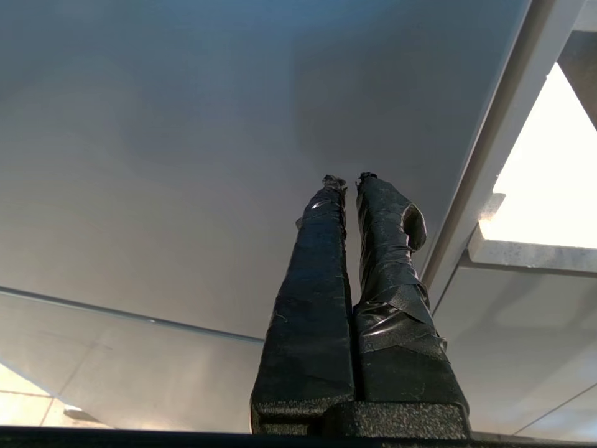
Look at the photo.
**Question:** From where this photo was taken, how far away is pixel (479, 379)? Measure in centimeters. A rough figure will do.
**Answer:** ~69 cm

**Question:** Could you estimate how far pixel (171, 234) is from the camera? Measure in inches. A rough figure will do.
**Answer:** ~11 in

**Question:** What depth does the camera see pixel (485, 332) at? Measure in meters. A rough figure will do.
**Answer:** ~0.56 m

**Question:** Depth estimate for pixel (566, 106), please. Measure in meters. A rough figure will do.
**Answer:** ~0.53 m

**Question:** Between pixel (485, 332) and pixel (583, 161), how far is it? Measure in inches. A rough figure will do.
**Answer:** ~10 in

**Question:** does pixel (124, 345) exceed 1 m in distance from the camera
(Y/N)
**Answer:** N

